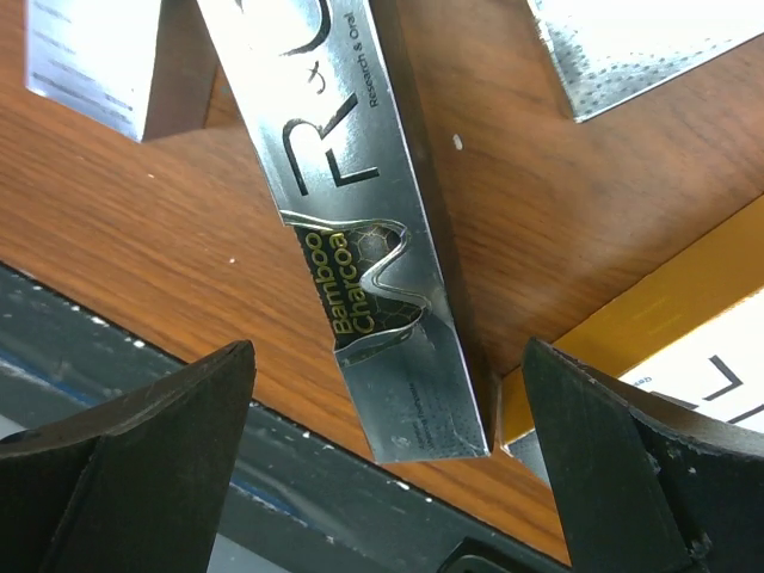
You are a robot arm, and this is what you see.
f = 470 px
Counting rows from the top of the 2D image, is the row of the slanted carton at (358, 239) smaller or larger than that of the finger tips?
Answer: smaller
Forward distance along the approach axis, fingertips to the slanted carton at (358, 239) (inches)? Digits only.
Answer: 1.0
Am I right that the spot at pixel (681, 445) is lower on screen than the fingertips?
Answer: yes
